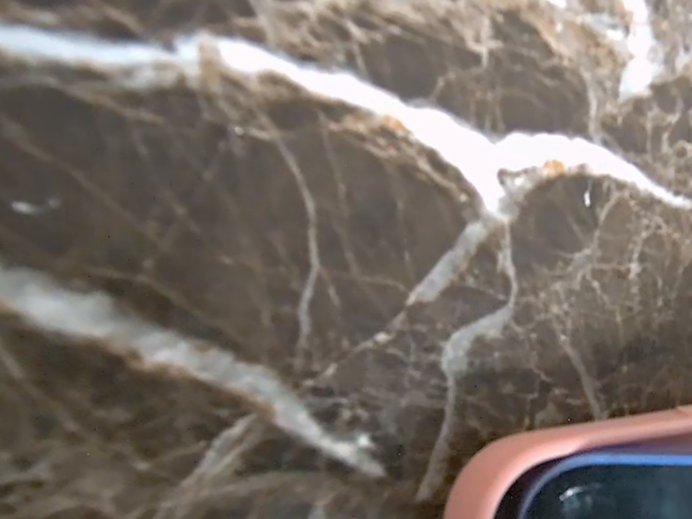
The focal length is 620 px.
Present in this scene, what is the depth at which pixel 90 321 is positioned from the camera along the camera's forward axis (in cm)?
8.3

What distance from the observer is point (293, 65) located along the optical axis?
92 mm

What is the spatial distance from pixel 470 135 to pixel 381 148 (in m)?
0.015

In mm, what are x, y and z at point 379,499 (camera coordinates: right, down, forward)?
(5, 33, 91)

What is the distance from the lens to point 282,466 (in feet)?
0.286

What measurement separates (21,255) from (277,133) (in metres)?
0.032

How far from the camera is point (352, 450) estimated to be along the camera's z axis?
9.0cm

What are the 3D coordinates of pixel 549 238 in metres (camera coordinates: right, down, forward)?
(0.034, -0.004, 0.103)

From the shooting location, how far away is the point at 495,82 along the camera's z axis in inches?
3.97

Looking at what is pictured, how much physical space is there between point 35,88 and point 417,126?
0.148 ft

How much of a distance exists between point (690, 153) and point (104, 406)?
10.7cm

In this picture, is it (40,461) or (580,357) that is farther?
(580,357)

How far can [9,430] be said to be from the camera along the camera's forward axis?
7.9 cm

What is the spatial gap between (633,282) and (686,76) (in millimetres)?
41

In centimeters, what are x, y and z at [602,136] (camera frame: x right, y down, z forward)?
(4.6, -2.1, 10.7)

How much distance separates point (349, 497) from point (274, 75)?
5.4cm

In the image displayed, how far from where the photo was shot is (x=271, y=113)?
9.0 cm

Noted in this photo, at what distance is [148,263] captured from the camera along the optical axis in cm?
8.5

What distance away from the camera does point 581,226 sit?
105 millimetres

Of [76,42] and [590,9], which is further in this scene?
[590,9]

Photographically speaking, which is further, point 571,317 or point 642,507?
point 571,317
